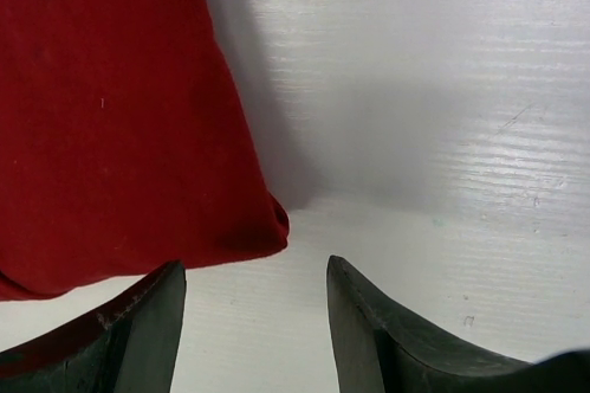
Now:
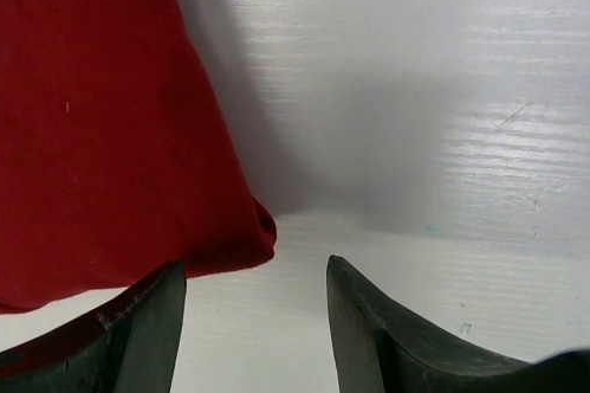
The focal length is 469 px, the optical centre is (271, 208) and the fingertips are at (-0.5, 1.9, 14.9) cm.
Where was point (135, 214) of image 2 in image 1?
[159, 204]
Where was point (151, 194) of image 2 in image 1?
[175, 186]
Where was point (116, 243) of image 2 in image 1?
[140, 231]
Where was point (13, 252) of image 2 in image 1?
[41, 240]
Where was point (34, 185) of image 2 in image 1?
[65, 176]
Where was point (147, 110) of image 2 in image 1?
[175, 107]
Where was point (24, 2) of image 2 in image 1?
[65, 6]
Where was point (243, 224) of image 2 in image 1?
[259, 216]
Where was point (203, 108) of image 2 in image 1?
[228, 106]
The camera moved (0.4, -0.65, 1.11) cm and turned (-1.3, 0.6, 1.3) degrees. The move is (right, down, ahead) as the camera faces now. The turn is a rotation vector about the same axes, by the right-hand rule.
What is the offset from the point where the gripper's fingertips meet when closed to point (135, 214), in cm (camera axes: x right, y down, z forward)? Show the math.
Match in image 1: (159, 204)
Lens distortion: small
Without the rotation = (159, 204) rotated by (1.3, -0.6, -1.3) degrees = (154, 196)
Disparity in x = 154 - 135 = 19 px
Pixels from centre = 154 - 271 = -117 px
Depth = (focal length * move right - pixels from centre * move ahead) / disparity = (469 * 0.4 - (-117) * 1.11) / 19 = (187.6 - (-129.87)) / 19 = 317.47 / 19 = 16.7 cm
Right of the camera = (x - centre x) * depth / focal length = (135 - 271) * 16.7 / 469 = -4.8 cm
Down from the camera = (y - centre y) * depth / focal length = (214 - 208) * 16.7 / 469 = 0.2 cm
Offset = (right, down, depth) - fingertips = (-4.8, 0.2, 16.7) - (-0.5, 1.9, 14.9) = (-4.3, -1.7, 1.8) cm
Is that point where the fingertips would close? no
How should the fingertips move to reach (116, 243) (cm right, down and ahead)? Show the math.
Match in image 1: (140, 231)
Lens distortion: small
Without the rotation = (140, 231) rotated by (1.3, -0.6, -1.3) degrees = (135, 223)
Disparity in y = 223 - 243 = -20 px
Pixels from centre = 223 - 208 = 15 px
Depth = (focal length * move down - pixels from centre * move ahead) / disparity = (469 * (-0.65) - 15 * 1.11) / (-20) = (-304.85 - 16.65) / (-20) = -321.5 / (-20) = 16.1 cm
Right of the camera = (x - centre x) * depth / focal length = (116 - 271) * 16.1 / 469 = -5.3 cm
Down from the camera = (y - centre y) * depth / focal length = (243 - 208) * 16.1 / 469 = 1.2 cm
Offset = (right, down, depth) - fingertips = (-5.3, 1.2, 16.1) - (-0.5, 1.9, 14.9) = (-4.8, -0.7, 1.2) cm
Is that point where the fingertips would close? maybe
